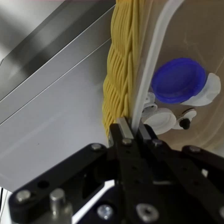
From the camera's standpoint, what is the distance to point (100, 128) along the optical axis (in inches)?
12.13

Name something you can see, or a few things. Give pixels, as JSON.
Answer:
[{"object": "basket", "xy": [122, 62]}, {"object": "clear plastic box", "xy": [195, 40]}]

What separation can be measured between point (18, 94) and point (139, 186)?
21.0 cm

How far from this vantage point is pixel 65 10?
351 millimetres

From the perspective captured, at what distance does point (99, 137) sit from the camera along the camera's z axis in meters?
0.320

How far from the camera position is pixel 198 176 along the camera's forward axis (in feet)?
0.324

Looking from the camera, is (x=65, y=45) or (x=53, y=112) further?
(x=53, y=112)

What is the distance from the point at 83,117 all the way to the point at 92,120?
14mm

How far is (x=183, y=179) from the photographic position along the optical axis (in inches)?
3.78

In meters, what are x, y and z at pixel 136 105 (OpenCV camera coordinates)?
(0.017, -0.005, 0.157)

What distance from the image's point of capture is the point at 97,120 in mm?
297

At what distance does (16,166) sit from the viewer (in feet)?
1.050

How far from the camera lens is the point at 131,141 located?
5.19 inches

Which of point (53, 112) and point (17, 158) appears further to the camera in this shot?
point (17, 158)

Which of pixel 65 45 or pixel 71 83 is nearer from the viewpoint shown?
pixel 65 45

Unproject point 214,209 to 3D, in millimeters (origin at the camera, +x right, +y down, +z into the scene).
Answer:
(35, 34, 80)

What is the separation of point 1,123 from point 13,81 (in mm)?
59

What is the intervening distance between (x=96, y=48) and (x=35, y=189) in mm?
181
